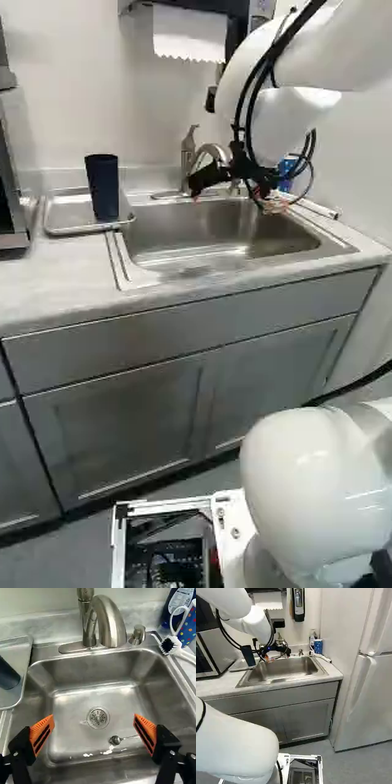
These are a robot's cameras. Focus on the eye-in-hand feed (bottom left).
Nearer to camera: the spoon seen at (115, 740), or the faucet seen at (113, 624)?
The faucet is closest.
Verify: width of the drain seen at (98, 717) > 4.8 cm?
Yep.
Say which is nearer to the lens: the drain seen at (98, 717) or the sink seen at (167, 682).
The nearer one is the sink.
